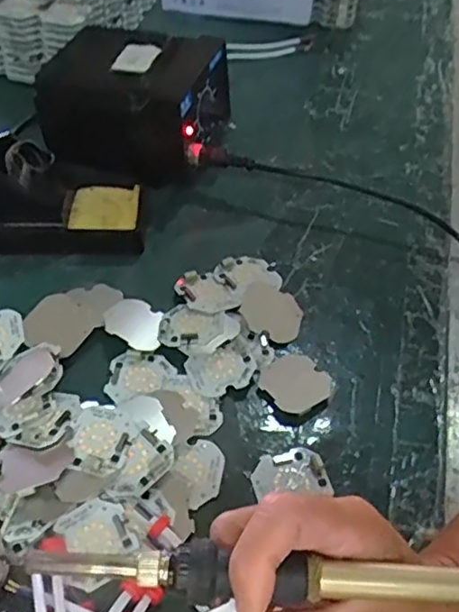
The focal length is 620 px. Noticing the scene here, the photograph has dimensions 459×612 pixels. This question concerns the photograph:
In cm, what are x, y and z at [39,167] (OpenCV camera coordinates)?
(-14.7, -10.7, 48.5)

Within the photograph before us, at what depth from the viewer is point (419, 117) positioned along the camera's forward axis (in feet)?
2.108

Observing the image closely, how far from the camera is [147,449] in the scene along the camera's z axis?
38.1 cm

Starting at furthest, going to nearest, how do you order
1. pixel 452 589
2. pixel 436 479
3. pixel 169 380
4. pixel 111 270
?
pixel 111 270
pixel 169 380
pixel 436 479
pixel 452 589

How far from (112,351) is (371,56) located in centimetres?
47.6

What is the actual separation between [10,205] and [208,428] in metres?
0.238

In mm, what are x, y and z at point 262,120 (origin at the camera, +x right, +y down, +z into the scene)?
(33, -184, 624)

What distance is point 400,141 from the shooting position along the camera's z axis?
0.618 meters

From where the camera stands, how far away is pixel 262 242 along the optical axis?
521mm

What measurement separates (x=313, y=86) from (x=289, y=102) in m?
0.052

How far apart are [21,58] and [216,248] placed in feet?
1.044

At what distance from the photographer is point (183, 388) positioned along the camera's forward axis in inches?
16.91

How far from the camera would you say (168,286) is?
0.486 m

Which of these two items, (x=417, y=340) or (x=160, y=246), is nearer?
(x=417, y=340)

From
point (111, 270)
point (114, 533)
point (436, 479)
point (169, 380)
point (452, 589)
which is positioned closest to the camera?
point (452, 589)

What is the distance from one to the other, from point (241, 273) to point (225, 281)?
0.015m

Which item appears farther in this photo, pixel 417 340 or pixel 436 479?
pixel 417 340

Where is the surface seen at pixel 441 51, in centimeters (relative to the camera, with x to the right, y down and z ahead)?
(24.4, -29.2, 72.5)

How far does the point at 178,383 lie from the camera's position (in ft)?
1.419

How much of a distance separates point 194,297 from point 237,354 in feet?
0.203

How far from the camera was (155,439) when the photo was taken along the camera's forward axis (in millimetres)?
386

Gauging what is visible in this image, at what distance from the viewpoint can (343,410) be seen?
1.382ft

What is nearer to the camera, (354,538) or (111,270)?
(354,538)
